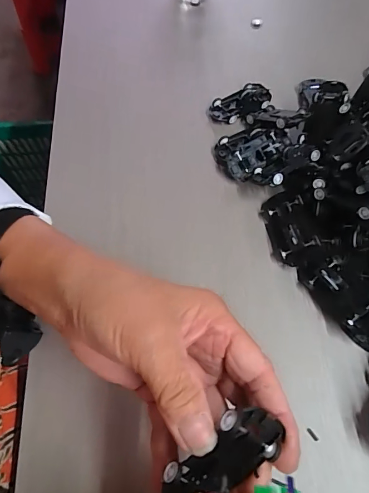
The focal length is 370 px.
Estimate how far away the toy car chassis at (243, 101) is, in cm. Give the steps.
Opposite edges: (209, 119), (270, 91)
Actual size ~ 6.6 cm
Size in pixels = sqrt((270 - 209)**2 + (119 - 91)**2) = 67 px
Depth = focal length * actual size / size in pixels = 370 * 6.6 / 67 = 36.4 cm
